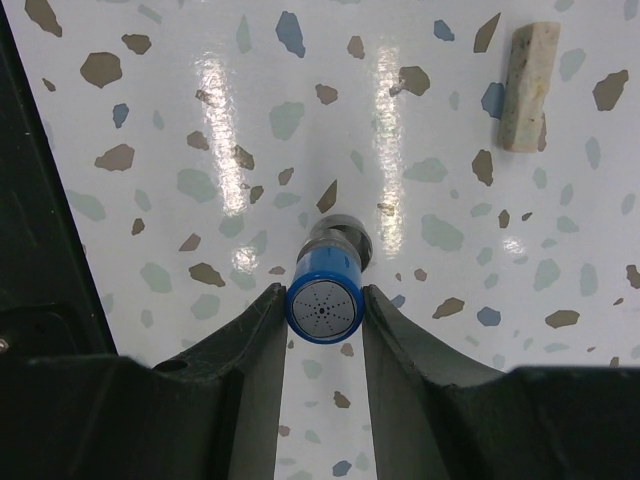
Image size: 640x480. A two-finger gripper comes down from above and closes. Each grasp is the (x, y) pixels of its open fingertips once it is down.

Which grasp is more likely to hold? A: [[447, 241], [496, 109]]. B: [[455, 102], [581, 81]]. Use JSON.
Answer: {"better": "B", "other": "finger_hits_object"}

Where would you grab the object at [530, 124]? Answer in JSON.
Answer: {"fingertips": [[484, 91], [552, 93]]}

